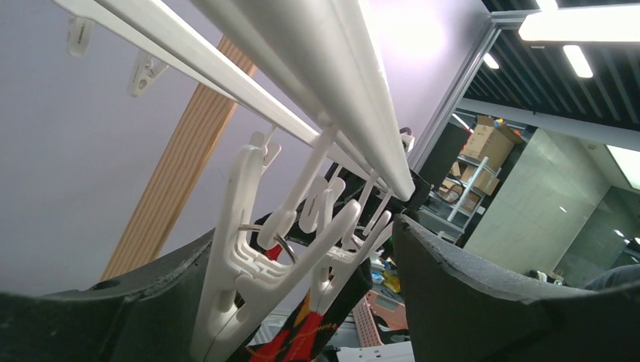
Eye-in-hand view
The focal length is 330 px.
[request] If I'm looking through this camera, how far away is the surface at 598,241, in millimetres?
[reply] Approximately 4087 millimeters.
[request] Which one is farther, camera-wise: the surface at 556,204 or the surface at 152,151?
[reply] The surface at 556,204.
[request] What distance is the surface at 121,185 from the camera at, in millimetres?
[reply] Approximately 563 millimeters.
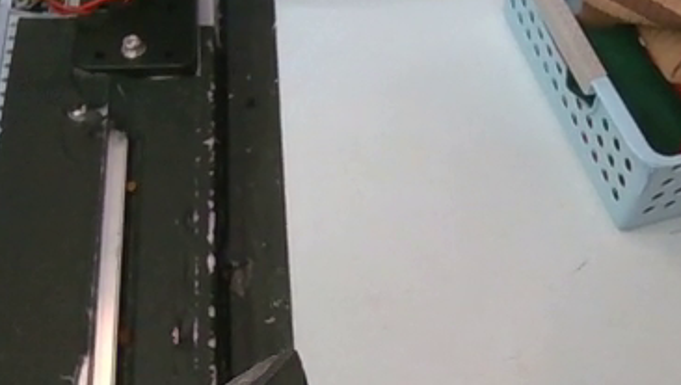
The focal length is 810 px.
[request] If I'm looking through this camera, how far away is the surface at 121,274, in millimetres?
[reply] Approximately 461 millimeters.
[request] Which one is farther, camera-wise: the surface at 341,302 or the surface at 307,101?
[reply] The surface at 307,101.
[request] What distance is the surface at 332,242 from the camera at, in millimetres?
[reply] Approximately 473 millimeters.
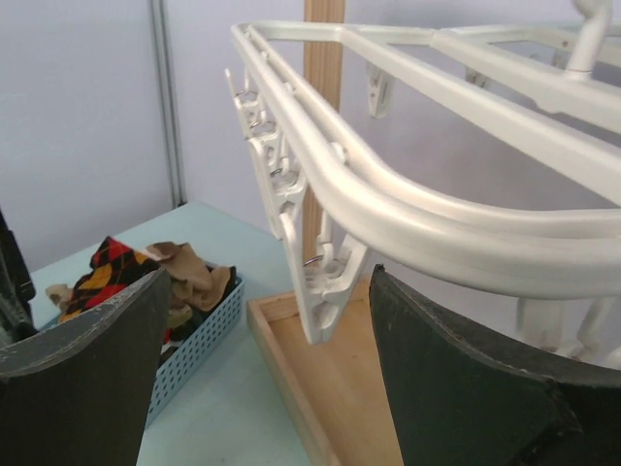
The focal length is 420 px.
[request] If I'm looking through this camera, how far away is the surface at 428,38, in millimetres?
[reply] Approximately 371 millimeters.
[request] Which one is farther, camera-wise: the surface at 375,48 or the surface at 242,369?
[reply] The surface at 242,369.
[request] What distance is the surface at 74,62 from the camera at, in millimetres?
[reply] Approximately 794 millimeters.
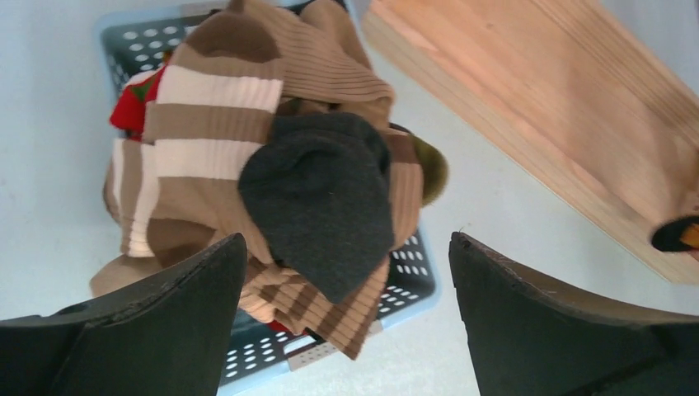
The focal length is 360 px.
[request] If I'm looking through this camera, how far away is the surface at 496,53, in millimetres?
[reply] Approximately 463 millimeters.
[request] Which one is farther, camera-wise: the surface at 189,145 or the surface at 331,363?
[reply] The surface at 331,363.
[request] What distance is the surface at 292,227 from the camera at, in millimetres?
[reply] Approximately 202 millimeters.
